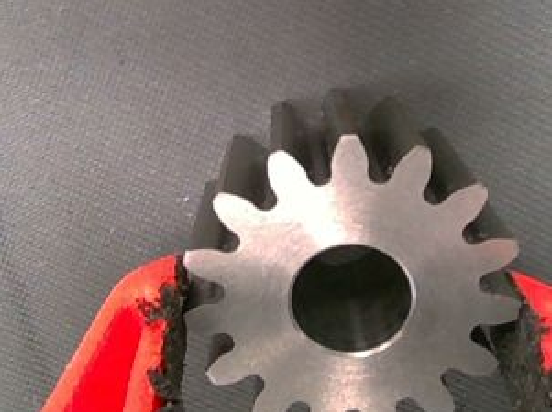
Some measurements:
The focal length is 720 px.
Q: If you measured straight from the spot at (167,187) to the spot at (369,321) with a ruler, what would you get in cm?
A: It comes to 3.8 cm.
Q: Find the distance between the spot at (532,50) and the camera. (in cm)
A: Roughly 10.3 cm from the viewpoint.
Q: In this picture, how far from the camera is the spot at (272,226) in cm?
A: I'd estimate 8.1 cm.
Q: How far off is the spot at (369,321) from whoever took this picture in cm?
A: Close to 9.1 cm.
